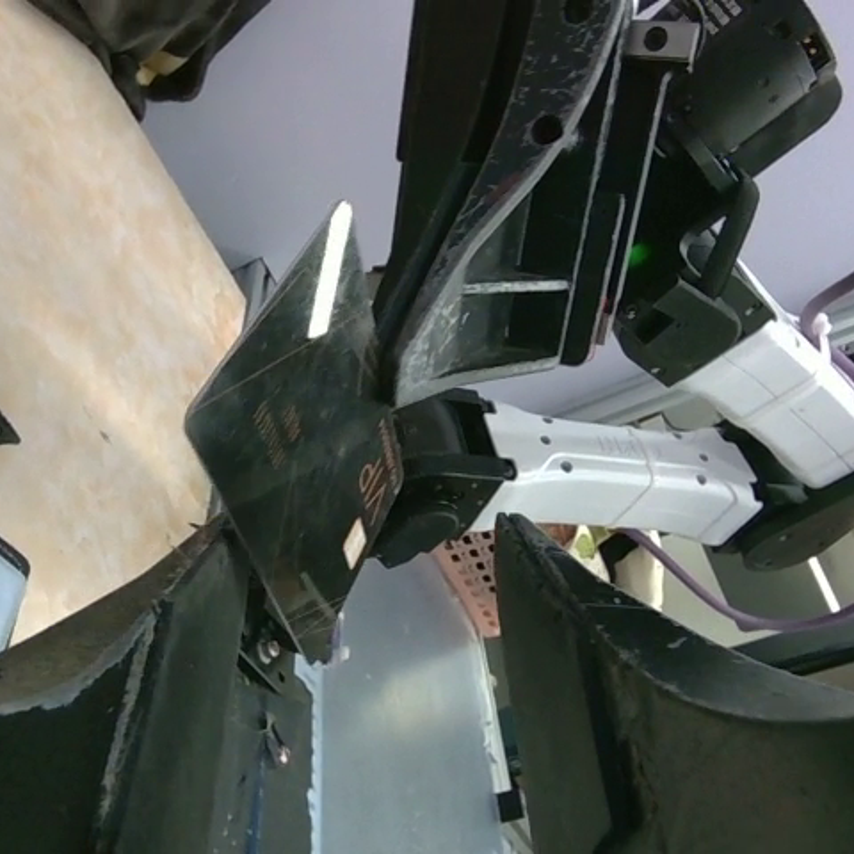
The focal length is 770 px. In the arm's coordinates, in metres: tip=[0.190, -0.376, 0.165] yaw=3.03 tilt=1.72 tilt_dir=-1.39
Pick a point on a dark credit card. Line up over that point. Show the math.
Dark credit card: at (296, 445)
Where the gripper would land: (316, 548)
Offset right in the picture ~ -0.024 m
Offset up in the picture ~ -0.003 m
Picture right, in the arm's axes = (cos(yaw), sin(yaw)) = (cos(3.03), sin(3.03)) = (-0.994, 0.111)
Picture up, in the arm's axes = (-sin(yaw), cos(yaw)) = (-0.111, -0.994)
Move = offset right * picture right + offset up * picture up = -0.024 * (-0.994, 0.111) + (-0.003) * (-0.111, -0.994) = (0.024, 0.000) m
Goal = tip + move = (0.190, -0.376) + (0.024, 0.000) = (0.214, -0.376) m
Distance to move = sqrt(0.024**2 + 0.000**2) = 0.024 m
Already lined up (within 0.02 m)? 0.024 >= 0.02, so no
